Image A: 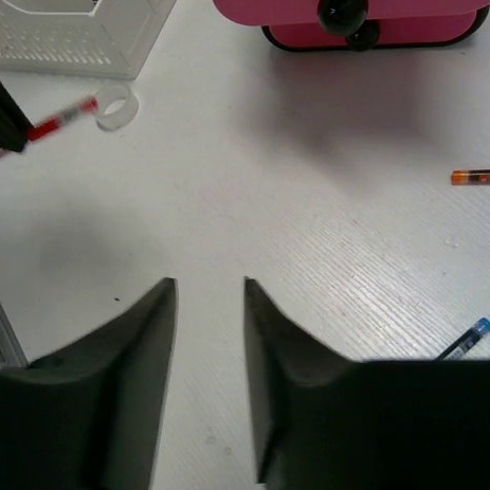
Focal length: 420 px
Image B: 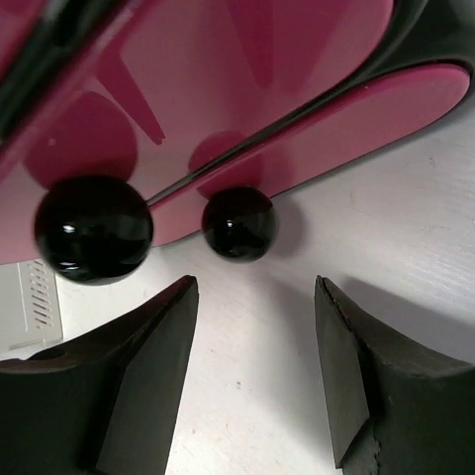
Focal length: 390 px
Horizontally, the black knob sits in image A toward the right.
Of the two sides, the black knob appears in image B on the left.
